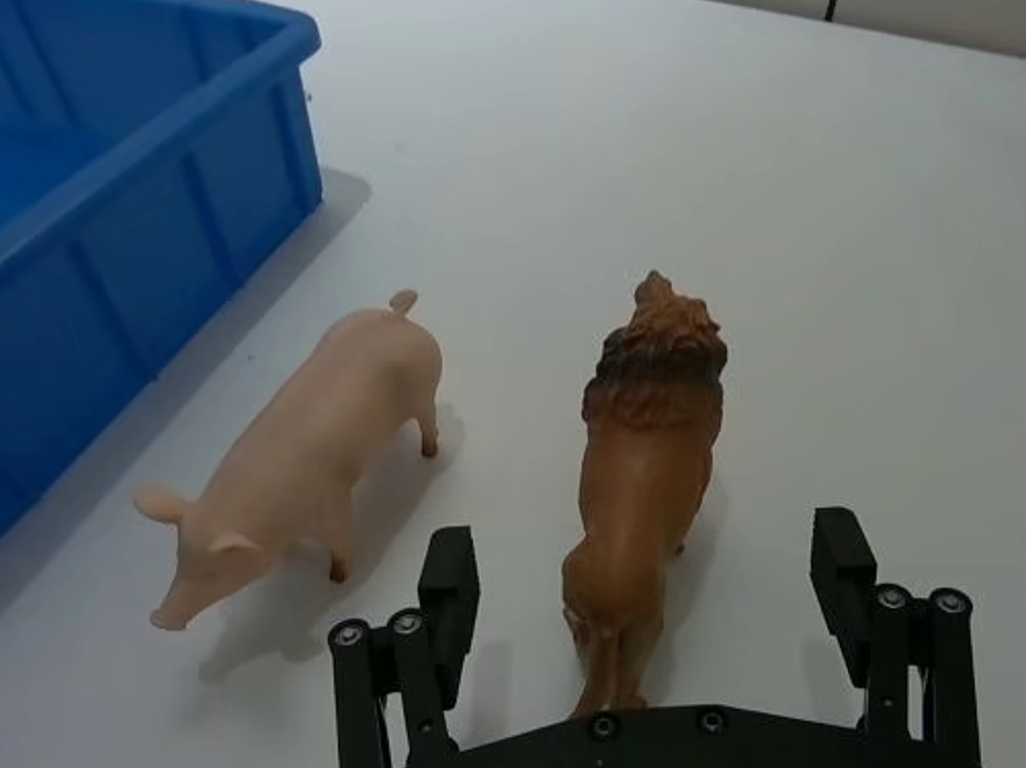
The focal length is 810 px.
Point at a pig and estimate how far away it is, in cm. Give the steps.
Pixel: (320, 459)
Edges: (152, 614), (441, 362)
Size in pixels = √((441 − 152)² + (614 − 362)²) = 383 px
Actual size ≈ 8.7 cm
Distance = focal length × actual size / size in pixels = 810 × 8.7 / 383 = 18.4 cm
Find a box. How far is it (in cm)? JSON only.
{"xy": [156, 150], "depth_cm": 22.0}
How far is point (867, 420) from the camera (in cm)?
26.0
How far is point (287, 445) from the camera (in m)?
0.182
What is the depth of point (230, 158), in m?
0.255
